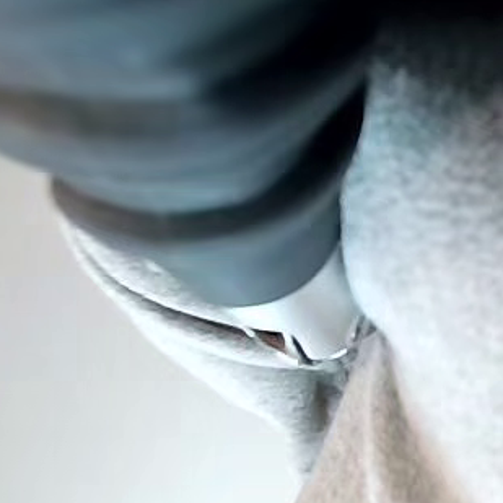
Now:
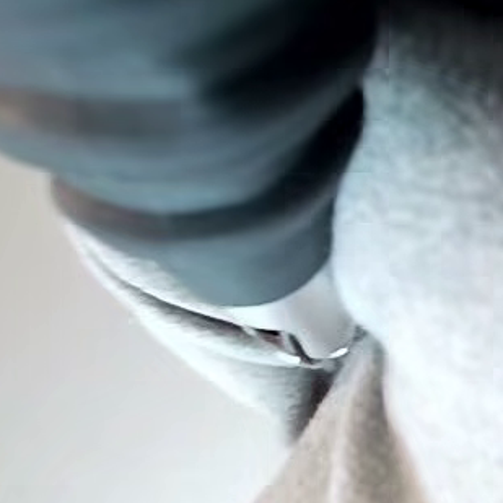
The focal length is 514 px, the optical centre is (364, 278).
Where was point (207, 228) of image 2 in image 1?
on the gripper
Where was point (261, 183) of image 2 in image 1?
on the gripper
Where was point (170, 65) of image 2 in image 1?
on the gripper
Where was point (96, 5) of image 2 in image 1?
on the gripper
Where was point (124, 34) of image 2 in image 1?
on the gripper
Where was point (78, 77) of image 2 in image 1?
on the gripper
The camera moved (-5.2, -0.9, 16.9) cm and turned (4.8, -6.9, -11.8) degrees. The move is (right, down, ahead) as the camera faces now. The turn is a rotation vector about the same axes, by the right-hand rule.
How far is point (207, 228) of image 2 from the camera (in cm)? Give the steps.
Match in image 1: it moves with the camera, so can't triangulate
Estimated depth ≈ 7.4 cm
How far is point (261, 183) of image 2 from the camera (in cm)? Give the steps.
Match in image 1: it moves with the camera, so can't triangulate
Estimated depth ≈ 7.0 cm
